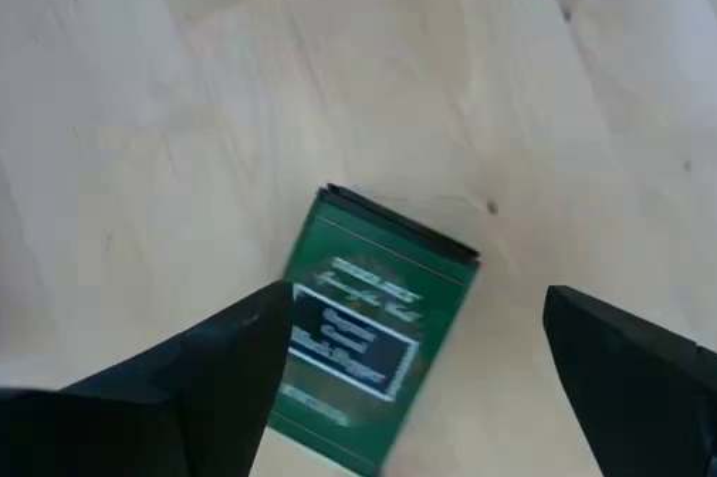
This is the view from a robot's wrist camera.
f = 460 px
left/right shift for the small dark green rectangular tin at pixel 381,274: 0.9 centimetres to the left
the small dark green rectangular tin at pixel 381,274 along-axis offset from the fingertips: 3.3 centimetres
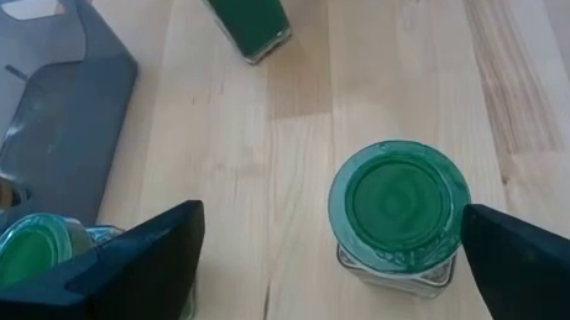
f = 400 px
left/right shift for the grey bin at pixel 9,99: 25.8 centimetres to the left
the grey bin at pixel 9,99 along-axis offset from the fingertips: 25.1 centimetres
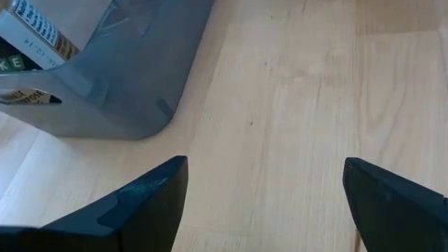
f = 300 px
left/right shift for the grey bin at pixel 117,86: 7.1 centimetres to the left
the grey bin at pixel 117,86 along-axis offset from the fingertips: 6.2 centimetres
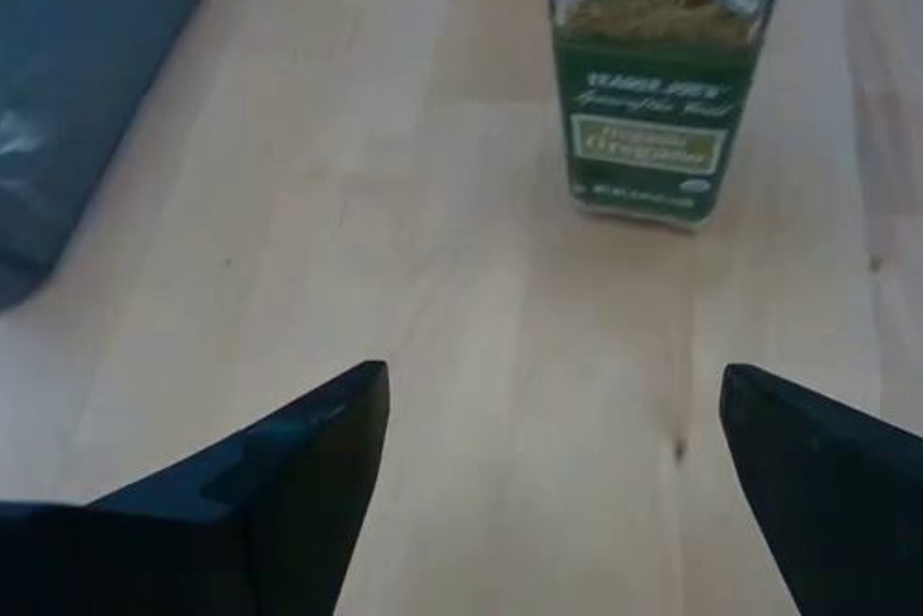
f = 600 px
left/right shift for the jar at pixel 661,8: 2.4 centimetres to the right
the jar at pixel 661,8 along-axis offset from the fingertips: 3.1 centimetres
